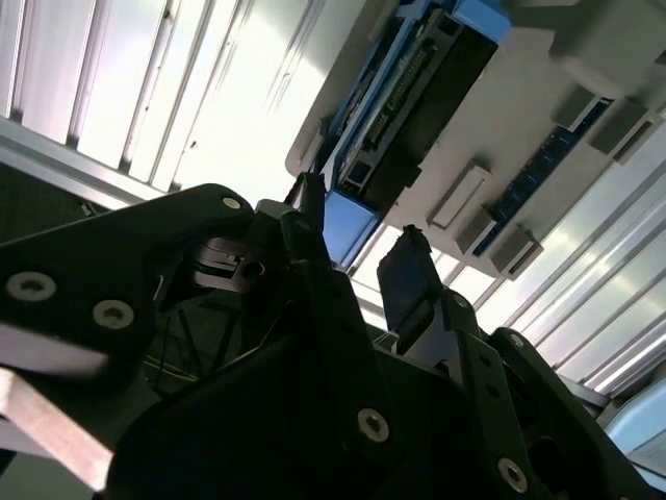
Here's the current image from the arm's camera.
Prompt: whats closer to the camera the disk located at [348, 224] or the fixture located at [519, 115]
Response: the disk

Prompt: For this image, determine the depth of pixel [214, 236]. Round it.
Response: around 4 in

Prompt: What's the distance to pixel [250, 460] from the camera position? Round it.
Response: around 2 in

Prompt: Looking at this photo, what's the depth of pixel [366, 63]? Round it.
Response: around 10 in

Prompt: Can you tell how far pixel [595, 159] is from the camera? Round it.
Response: around 12 in

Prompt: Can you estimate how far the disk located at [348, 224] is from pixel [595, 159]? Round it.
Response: around 10 in

